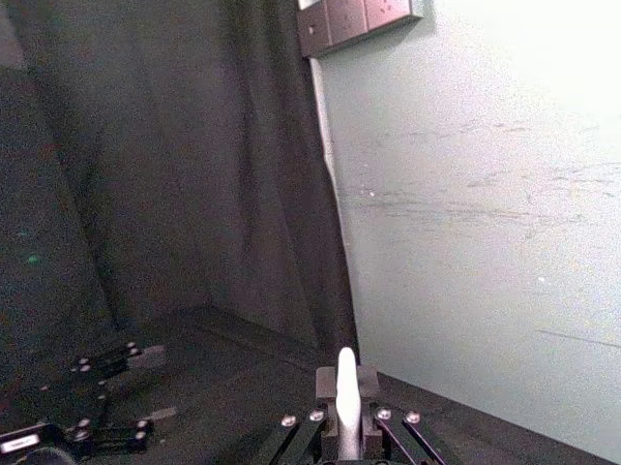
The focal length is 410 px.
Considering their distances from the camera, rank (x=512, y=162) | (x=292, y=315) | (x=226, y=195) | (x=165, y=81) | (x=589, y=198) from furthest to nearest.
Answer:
1. (x=292, y=315)
2. (x=226, y=195)
3. (x=165, y=81)
4. (x=512, y=162)
5. (x=589, y=198)

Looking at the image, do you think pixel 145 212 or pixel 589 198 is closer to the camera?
pixel 589 198

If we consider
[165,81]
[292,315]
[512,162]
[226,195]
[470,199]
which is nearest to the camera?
[512,162]

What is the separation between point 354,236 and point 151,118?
48.0cm

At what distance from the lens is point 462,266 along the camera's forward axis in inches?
29.02

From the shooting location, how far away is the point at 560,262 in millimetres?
615

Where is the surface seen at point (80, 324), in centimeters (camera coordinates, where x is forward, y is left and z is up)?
(75.6, 42.4, -17.1)

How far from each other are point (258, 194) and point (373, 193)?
24.7 centimetres

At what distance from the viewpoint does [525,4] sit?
561 millimetres

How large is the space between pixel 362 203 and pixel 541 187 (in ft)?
1.170

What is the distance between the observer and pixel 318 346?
0.962m

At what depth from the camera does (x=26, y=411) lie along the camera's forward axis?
327 millimetres

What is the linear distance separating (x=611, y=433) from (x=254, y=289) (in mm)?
689

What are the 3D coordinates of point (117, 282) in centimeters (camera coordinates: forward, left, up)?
(79.0, 37.2, -9.7)

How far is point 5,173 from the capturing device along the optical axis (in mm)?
660

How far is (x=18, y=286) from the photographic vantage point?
2.267 feet

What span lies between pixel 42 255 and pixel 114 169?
19.1 centimetres

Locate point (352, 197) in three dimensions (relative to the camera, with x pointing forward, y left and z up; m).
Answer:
(0.890, -0.092, 0.076)

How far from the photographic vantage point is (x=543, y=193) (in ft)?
1.991

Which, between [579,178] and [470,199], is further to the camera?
[470,199]

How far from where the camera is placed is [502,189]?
64.9 cm

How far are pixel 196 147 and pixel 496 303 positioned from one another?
64.0 cm

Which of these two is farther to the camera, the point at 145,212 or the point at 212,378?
the point at 145,212
